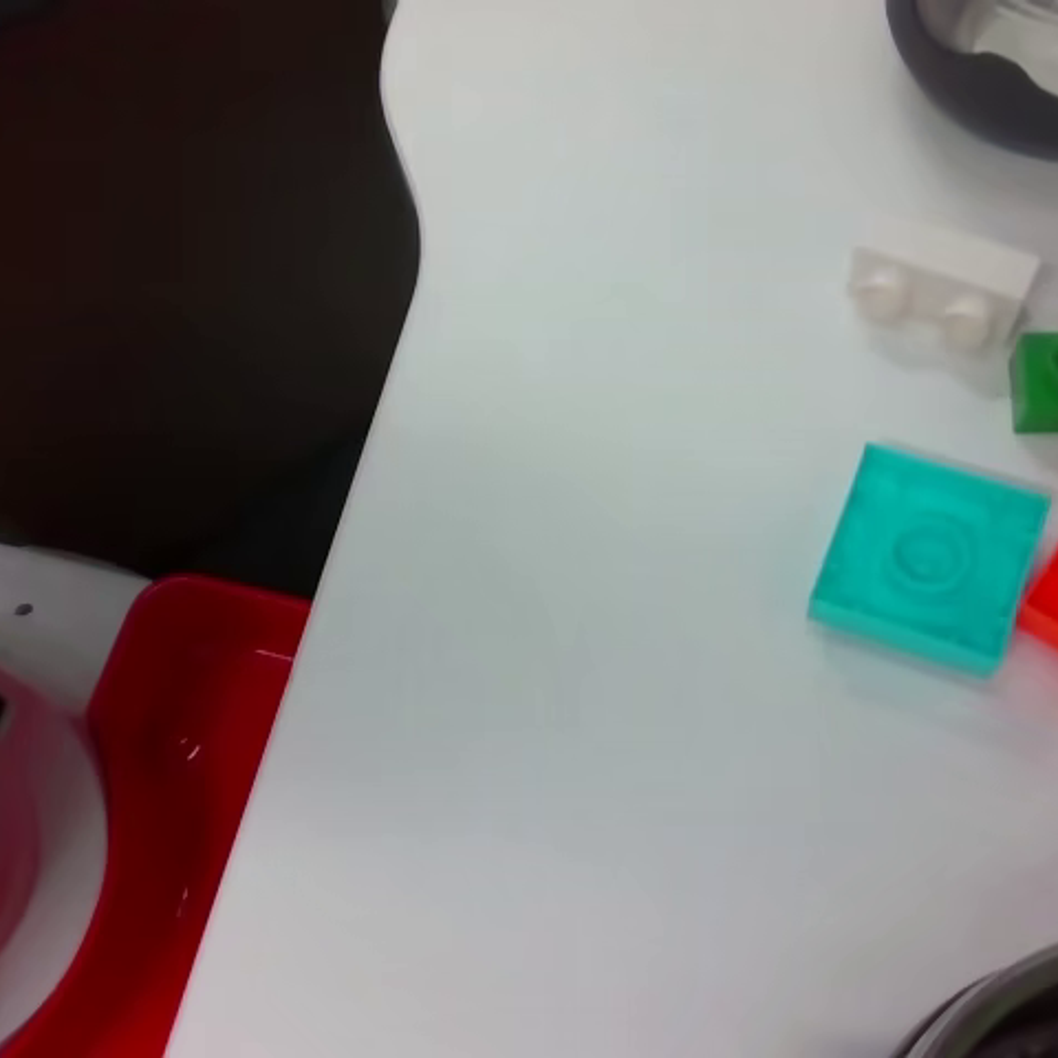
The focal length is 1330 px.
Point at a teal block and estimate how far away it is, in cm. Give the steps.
Pixel: (926, 567)
Opposite edges: (838, 528), (1022, 589)
Size in the image = sqrt((1022 - 838)**2 + (589 - 528)**2) = 194 px
Physical size ~ 3.1 cm
Depth = focal length * physical size / size in the image = 1330 * 3.1 / 194 = 21.3 cm
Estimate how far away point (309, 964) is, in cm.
21.8
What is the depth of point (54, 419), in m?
0.817
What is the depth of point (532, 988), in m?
0.212
